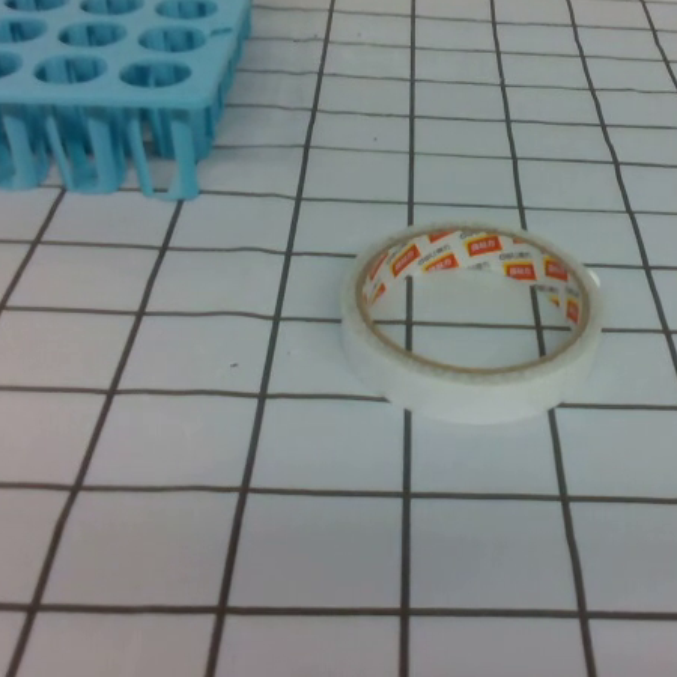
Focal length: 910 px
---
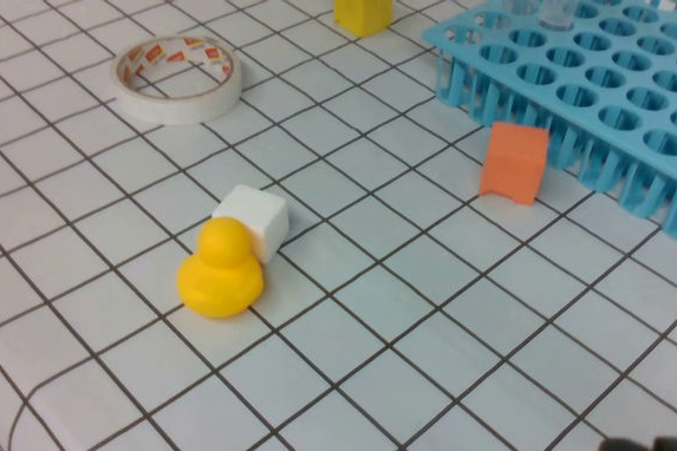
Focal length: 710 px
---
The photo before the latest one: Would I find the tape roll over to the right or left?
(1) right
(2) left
1
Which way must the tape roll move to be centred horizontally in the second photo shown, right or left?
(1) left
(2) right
2
